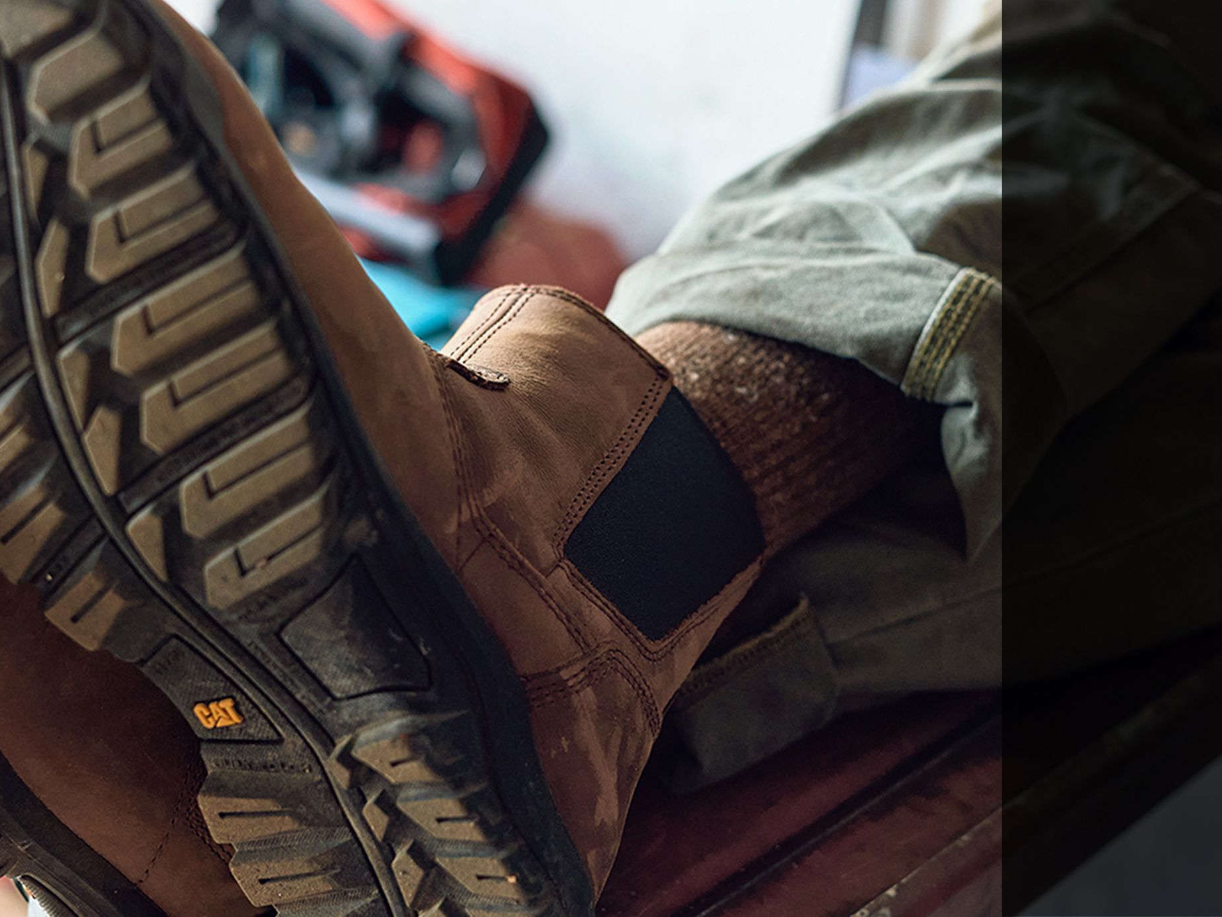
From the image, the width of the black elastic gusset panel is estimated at 6.0 cm.
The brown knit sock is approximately 9.6 cm in width.
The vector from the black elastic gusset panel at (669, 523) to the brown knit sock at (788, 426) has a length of 7.1 cm.
